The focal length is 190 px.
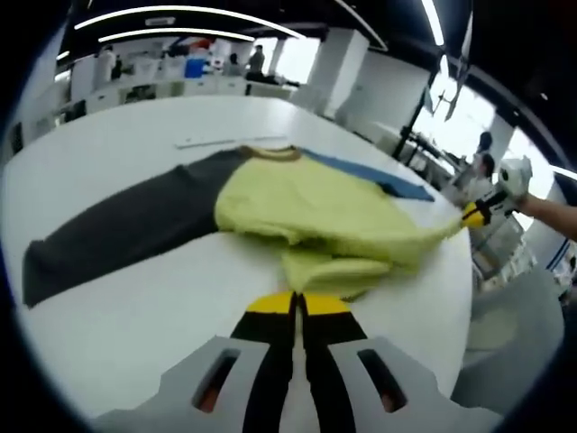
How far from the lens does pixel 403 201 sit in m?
0.409

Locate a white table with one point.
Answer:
(117, 306)

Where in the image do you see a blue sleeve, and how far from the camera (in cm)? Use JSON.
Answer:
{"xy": [378, 175], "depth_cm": 46.4}

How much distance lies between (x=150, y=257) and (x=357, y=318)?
210 mm

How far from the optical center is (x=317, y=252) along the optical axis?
0.197 metres

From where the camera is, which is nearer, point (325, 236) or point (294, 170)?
point (325, 236)

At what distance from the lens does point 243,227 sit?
0.635 ft

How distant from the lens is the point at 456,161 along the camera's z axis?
60.5 centimetres

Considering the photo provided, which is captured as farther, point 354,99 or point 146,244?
point 354,99

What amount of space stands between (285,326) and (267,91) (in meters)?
2.947

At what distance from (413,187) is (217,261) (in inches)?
22.30

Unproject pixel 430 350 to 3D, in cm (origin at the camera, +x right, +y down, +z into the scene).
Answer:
(15.8, 16.1, 13.7)

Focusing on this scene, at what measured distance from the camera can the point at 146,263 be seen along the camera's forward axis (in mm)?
136

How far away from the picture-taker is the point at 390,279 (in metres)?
0.210

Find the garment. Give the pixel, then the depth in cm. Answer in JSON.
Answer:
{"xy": [306, 213], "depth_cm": 25.1}

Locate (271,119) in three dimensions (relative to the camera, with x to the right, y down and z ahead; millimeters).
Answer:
(-83, -323, 605)

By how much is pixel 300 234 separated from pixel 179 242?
0.124m

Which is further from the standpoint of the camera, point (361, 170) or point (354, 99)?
point (354, 99)

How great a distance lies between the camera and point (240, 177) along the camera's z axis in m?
0.276

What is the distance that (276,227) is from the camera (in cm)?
18.8
